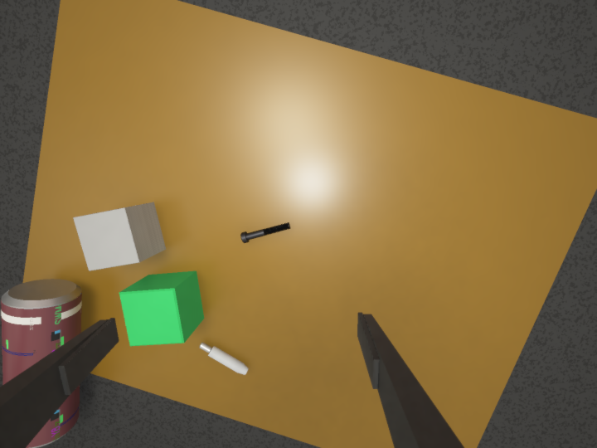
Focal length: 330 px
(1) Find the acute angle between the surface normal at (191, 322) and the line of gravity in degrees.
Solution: 90°
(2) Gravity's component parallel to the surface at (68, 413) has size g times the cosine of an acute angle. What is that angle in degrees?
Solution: 7°
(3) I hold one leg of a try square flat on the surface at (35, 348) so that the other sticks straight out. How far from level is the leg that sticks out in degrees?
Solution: 60°
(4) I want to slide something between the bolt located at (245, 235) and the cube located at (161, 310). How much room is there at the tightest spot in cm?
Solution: 5.1 cm
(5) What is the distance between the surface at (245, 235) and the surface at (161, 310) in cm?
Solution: 8.5 cm
